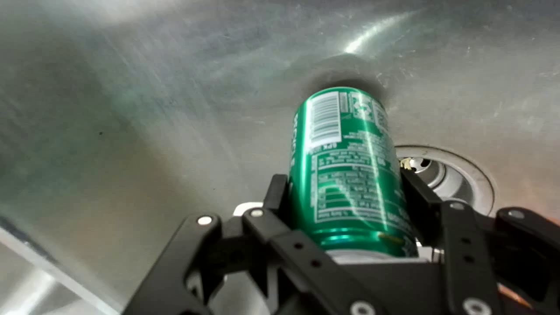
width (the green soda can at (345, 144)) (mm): 53
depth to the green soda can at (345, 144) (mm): 146
